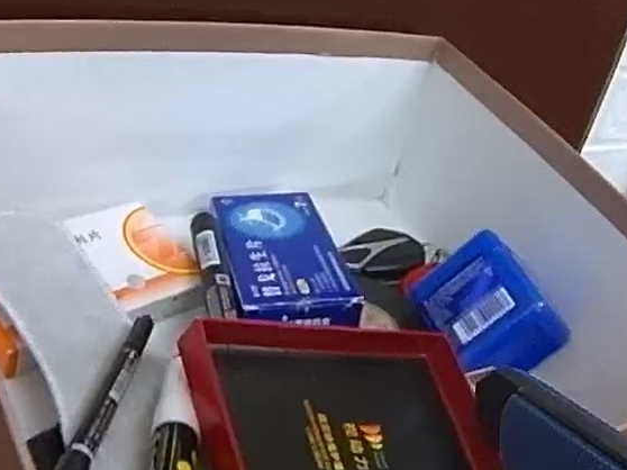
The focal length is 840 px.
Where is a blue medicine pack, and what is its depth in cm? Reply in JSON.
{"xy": [284, 256], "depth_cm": 41.5}
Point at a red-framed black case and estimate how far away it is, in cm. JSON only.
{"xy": [336, 427], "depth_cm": 33.7}
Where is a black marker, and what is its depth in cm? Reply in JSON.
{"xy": [105, 409], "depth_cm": 31.0}
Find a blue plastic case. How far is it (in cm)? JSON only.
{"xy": [488, 303], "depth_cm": 38.7}
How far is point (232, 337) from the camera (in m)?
0.335
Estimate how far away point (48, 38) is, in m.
0.374
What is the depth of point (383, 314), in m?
0.422
